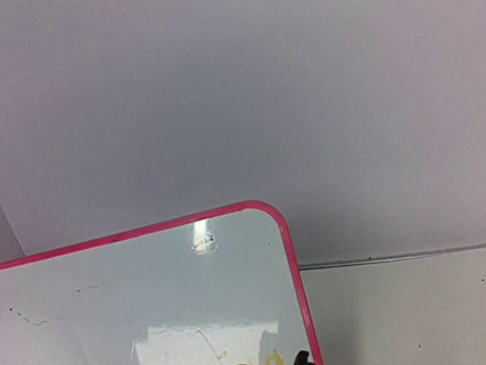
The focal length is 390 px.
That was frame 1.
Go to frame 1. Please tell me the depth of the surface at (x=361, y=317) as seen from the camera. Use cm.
48.3
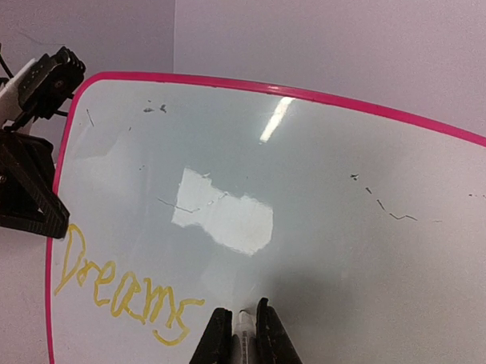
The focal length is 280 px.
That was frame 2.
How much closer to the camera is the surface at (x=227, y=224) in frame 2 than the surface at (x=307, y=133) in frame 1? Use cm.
43.2
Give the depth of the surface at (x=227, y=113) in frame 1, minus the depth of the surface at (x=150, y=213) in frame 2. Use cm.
45.1
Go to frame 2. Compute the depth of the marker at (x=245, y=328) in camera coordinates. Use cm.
8.1
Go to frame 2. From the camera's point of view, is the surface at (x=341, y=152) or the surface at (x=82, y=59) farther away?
surface at (x=82, y=59)
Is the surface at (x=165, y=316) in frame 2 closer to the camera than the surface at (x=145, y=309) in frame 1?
Yes
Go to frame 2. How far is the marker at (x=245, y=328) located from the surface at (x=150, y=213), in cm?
9.3
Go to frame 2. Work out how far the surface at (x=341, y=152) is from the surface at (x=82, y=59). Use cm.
64.3
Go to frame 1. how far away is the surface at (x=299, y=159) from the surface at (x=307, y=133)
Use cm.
4.6
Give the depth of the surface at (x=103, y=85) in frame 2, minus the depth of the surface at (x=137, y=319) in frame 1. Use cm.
-9.4
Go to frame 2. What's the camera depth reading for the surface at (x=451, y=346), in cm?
11.5
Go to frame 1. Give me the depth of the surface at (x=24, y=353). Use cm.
26.0
